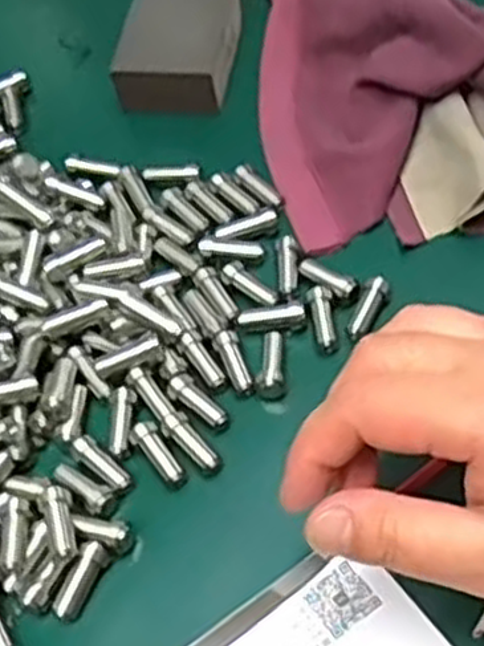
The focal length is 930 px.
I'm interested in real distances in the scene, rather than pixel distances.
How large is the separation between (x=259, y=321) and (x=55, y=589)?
12.8 cm

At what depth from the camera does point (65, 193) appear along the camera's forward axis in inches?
16.50

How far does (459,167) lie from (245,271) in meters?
0.101

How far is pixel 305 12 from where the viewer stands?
46.3cm

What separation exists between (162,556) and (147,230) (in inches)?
5.69

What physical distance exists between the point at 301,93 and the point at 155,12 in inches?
3.17

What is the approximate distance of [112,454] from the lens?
34.9cm

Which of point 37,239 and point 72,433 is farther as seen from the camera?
point 37,239

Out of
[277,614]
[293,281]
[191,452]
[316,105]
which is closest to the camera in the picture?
[277,614]

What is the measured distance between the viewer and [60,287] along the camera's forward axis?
15.59 inches

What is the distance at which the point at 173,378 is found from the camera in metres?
0.361

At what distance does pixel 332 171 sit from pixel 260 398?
0.372 ft

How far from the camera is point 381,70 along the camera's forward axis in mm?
423

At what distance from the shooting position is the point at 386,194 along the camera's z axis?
40.2cm

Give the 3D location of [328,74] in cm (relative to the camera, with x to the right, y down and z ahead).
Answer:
(4.1, -11.6, 44.6)

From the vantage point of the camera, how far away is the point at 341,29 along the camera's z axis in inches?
17.33

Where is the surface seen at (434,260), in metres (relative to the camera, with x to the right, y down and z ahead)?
(0.081, -0.026, 0.389)

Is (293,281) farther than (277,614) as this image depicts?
Yes

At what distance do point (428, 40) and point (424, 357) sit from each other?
20.7 cm

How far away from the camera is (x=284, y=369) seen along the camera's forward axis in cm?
36.4

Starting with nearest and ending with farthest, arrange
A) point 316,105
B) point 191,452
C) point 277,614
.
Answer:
1. point 277,614
2. point 191,452
3. point 316,105

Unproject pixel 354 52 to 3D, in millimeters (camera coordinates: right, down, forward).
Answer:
(53, -126, 443)

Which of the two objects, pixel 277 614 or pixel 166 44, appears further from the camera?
pixel 166 44
